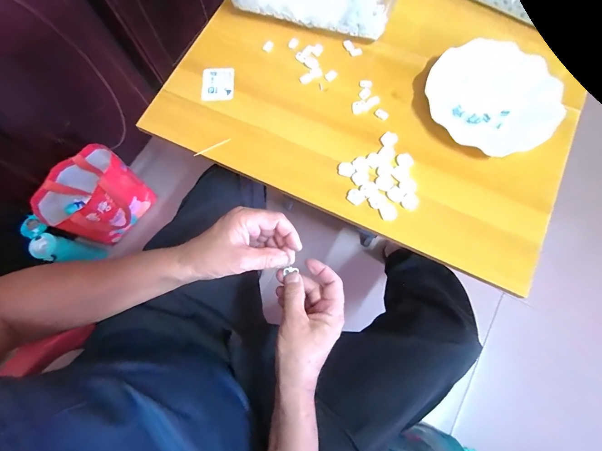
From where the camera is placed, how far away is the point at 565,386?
1.324 m

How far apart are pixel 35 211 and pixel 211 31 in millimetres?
621

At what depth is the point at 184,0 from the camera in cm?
79.8

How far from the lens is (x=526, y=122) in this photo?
17.13 inches

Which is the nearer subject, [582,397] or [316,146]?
[316,146]

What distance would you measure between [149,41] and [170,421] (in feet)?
3.012

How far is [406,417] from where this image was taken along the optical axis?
403mm

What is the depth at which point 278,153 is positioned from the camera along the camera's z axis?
456 mm

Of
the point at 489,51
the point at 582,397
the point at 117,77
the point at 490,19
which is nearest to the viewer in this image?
the point at 489,51

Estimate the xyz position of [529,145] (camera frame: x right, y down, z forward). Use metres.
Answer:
(0.319, -0.112, 0.423)

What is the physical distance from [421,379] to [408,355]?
0.031 metres

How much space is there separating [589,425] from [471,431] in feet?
1.794

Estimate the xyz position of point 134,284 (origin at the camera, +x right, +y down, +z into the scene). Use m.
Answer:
(-0.182, 0.064, 0.332)

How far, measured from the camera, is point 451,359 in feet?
1.350

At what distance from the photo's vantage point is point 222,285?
1.647 feet

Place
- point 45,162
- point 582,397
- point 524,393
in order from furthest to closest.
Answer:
point 524,393, point 582,397, point 45,162

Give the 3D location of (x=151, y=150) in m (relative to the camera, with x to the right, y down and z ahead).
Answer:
(-0.512, -0.257, 1.037)

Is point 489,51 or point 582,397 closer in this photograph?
point 489,51

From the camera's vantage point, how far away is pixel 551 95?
0.439 metres

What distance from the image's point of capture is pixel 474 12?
20.54 inches

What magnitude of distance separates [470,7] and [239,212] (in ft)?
1.773

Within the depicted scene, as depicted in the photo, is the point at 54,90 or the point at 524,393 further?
the point at 524,393

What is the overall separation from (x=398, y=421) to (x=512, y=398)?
1.540 meters
